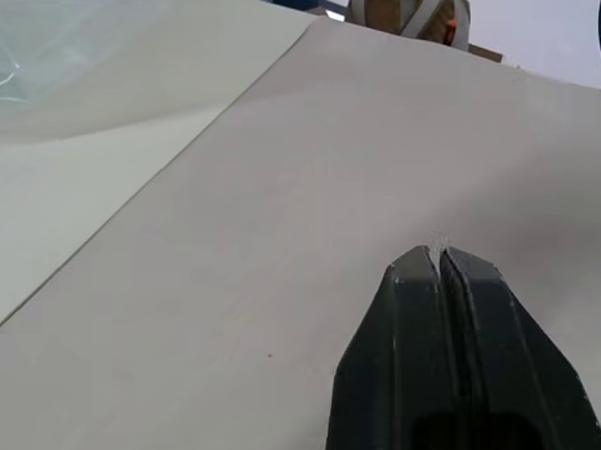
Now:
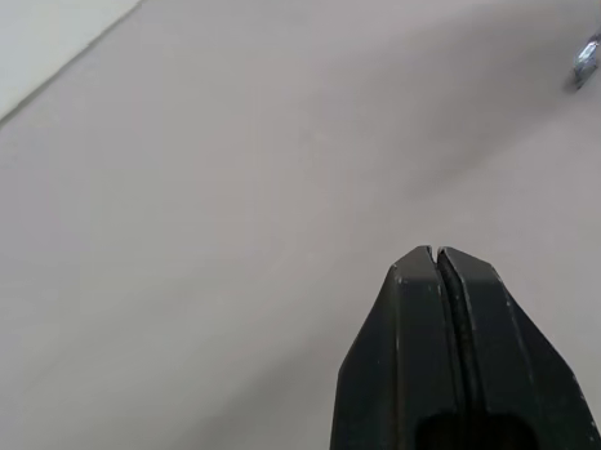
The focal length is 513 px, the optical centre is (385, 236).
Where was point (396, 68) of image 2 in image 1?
[358, 272]
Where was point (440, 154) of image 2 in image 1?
hidden
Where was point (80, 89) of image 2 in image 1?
[29, 339]
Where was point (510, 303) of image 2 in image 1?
on the gripper
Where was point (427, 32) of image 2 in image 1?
[385, 229]
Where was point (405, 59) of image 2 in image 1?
[366, 261]
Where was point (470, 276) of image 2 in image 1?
on the gripper
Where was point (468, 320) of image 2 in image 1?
on the gripper
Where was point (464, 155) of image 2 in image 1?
hidden
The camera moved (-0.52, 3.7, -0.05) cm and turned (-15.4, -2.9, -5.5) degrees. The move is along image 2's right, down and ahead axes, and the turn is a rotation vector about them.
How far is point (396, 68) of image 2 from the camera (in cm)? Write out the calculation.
Same point in image 1: (358, 272)
Lens distortion: small
With the camera's turn undone = (358, 272) rotated by (15.4, 2.9, 5.5) degrees = (387, 131)
Parallax in y = 131 − 68 = 63 px
Pixels from centre = 131 − 236 = -105 px
Depth = (focal length × move down − pixels from centre × move ahead) ÷ parallax = (513 × 3.7 − (-105) × (-0.05)) ÷ 63 = (1898.1 − 5.25) ÷ 63 = 1892.85 ÷ 63 = 30.0 cm
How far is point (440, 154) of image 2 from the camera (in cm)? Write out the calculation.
Same point in image 1: hidden, so can't triangulate
Depth by eye ≈ 26.0 cm
